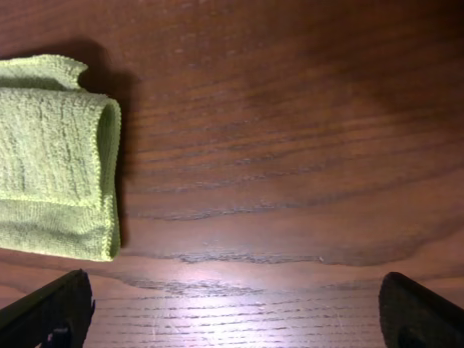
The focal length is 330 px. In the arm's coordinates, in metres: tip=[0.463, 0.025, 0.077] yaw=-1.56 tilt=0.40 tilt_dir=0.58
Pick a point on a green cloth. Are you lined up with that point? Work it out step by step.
Green cloth: pixel (17, 133)
Where the gripper would land: (266, 229)
Gap right in the image ≈ -0.143 m
Gap up in the image ≈ 0.051 m
Image right, in the arm's axes = (cos(yaw), sin(yaw)) = (cos(-1.56), sin(-1.56)) = (0.011, -1.000)
Image up, in the arm's axes = (-sin(yaw), cos(yaw)) = (1.000, 0.011)
Move = gap right · image right + gap up · image up = -0.143 · (0.011, -1.000) + 0.051 · (1.000, 0.011) = (0.049, 0.144) m
Target = tip + move = (0.463, 0.025) + (0.049, 0.144) = (0.512, 0.169) m
Length of the move = √(0.049² + 0.144²) = 0.152 m
Lined up (within 0.02 m)? 0.152 ≥ 0.02, so no
